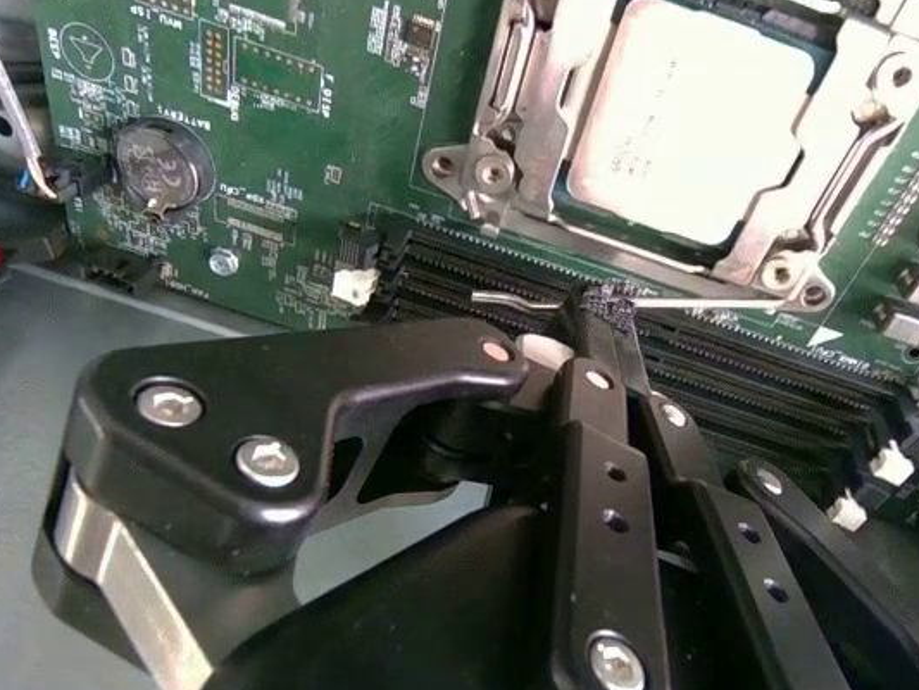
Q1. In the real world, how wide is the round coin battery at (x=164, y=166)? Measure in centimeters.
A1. I'd put it at 2.3 centimeters.

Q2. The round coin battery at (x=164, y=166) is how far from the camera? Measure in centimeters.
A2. Looks like 16.3 centimeters.

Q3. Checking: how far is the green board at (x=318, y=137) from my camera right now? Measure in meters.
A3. 0.159 meters, roughly.

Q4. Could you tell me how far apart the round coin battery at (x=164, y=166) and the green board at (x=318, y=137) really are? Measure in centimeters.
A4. About 3.9 centimeters apart.

